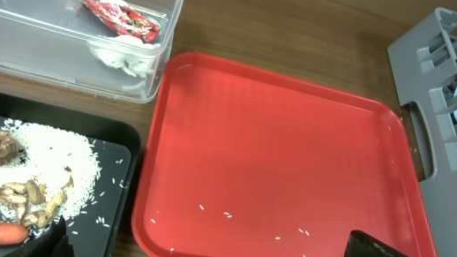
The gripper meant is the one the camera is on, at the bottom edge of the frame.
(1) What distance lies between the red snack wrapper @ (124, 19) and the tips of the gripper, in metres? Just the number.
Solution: 0.416
